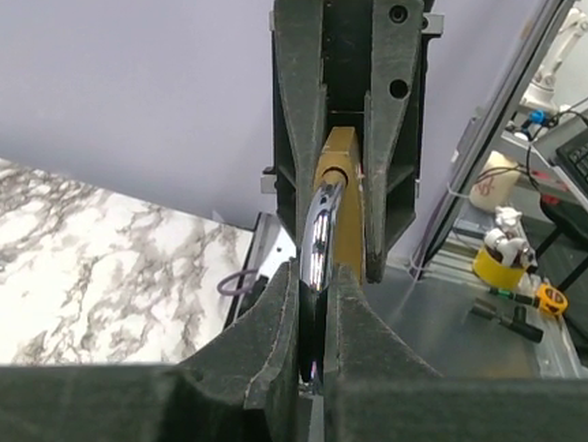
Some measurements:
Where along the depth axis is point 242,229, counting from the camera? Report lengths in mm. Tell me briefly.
In camera coordinates, point 242,229 has a depth of 933 mm.
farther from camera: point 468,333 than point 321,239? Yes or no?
yes
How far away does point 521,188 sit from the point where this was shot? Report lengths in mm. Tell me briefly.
Point 521,188 lies at roughly 1326 mm from the camera.
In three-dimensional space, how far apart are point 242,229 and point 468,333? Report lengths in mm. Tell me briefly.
The actual distance between point 242,229 and point 468,333 is close to 420 mm.
